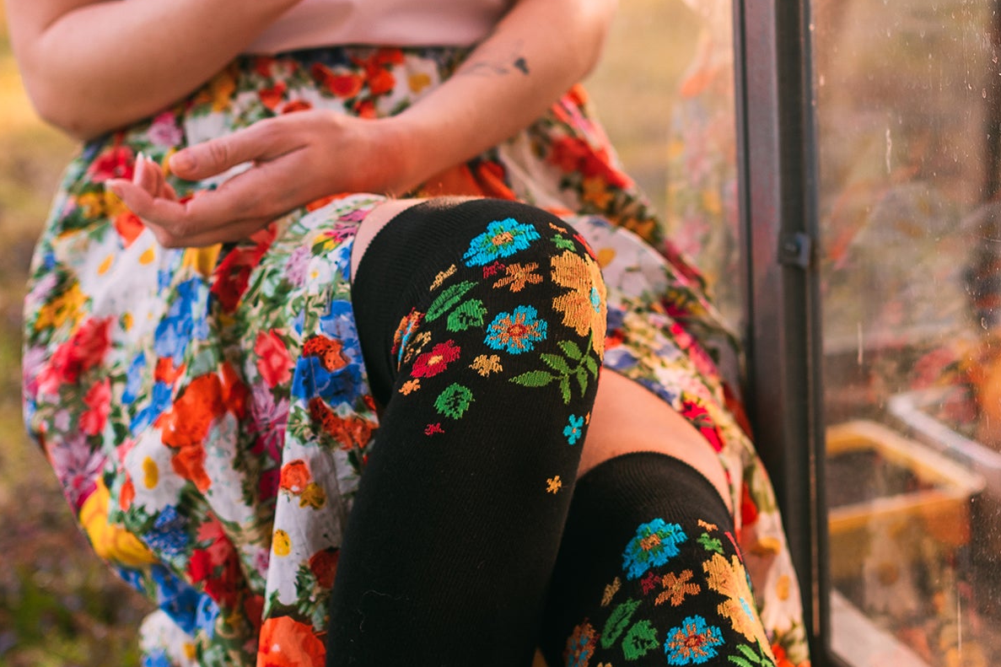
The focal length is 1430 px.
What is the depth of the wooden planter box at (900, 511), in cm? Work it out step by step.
Edge pixels: (828, 512), (970, 512)
Actual span ≈ 11.0 cm
Span in the image = 970 - 828 = 142 px
Depth = focal length × actual span / span in the image = 1430 × 11.0 / 142 = 110.8 cm
